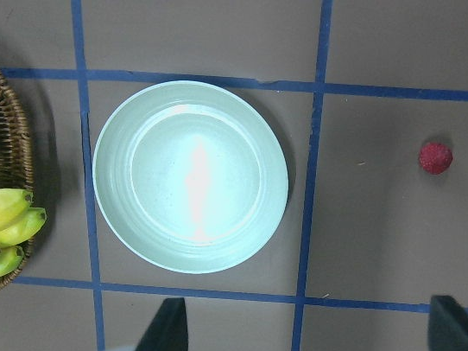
> Moving forward 0.1 meters along where it's aimed, does the hand stay short of the plate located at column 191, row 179?
yes
> How much up-down offset separates the plate from the TCP's approach line in the tool frame?
up by 0.012 meters
